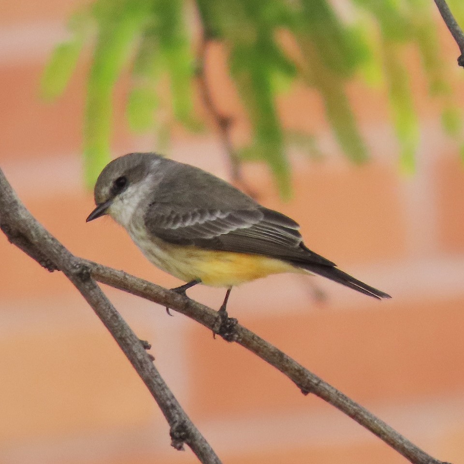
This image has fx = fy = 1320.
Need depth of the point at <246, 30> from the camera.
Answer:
It's about 47.2 cm away.
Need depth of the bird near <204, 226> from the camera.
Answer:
It's about 55.0 cm away.
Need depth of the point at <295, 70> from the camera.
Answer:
It's about 48.3 cm away.
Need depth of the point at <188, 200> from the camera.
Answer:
It's about 57.1 cm away.
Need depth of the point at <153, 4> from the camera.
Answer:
It's about 48.4 cm away.
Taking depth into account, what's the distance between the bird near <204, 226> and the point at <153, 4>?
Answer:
10.7 cm
